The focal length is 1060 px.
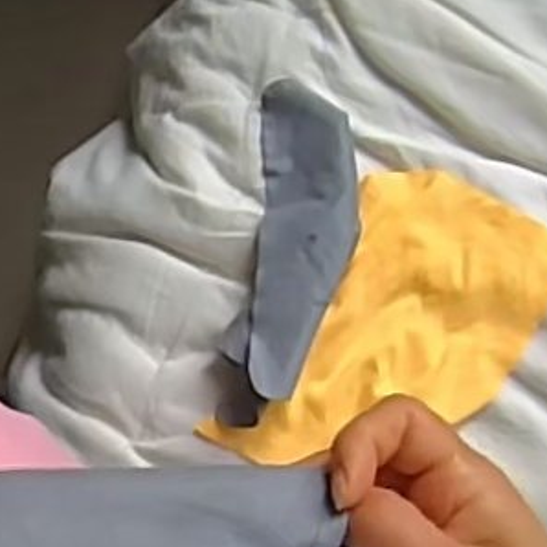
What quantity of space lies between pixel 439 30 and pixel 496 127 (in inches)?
2.14

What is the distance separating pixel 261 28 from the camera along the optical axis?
521mm

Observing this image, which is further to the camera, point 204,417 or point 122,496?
point 204,417

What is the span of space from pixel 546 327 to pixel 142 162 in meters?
0.215

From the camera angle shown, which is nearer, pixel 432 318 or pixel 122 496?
pixel 122 496

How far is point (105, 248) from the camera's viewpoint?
51.7 cm

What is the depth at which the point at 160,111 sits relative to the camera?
1.764 feet

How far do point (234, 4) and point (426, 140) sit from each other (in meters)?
0.116

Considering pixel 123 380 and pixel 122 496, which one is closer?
pixel 122 496

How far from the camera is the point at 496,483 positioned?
0.323 meters

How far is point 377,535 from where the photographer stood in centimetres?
30.5

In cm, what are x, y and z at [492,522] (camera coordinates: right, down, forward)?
(6.5, 7.3, 31.0)

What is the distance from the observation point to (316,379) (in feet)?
1.621

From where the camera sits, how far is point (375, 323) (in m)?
0.503

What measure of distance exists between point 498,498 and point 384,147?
23.6 centimetres

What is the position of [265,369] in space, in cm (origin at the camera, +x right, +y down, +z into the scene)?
(-0.4, 4.3, 46.7)

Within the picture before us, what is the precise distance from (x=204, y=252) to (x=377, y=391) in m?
0.105

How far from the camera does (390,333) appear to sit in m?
0.503

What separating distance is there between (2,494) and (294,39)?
30.1 centimetres

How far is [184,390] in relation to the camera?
498 mm

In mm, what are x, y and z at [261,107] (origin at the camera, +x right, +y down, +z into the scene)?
(-6, -80, 516)
